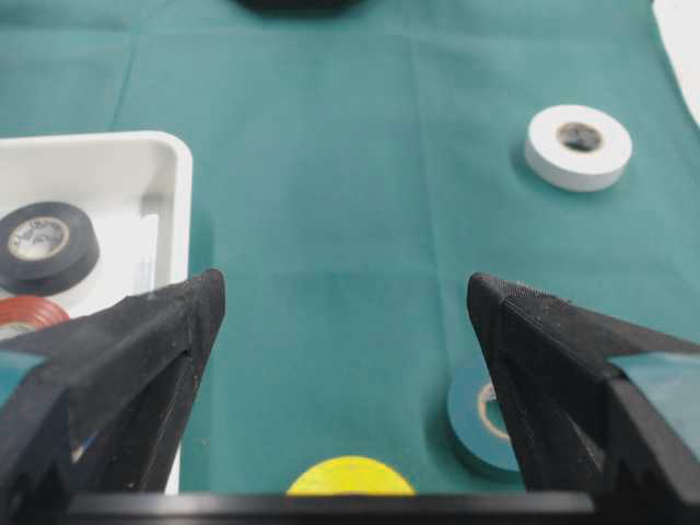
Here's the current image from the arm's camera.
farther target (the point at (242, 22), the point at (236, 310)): point at (242, 22)
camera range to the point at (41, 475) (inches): 3.5
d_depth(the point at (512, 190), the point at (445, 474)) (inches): 5.3
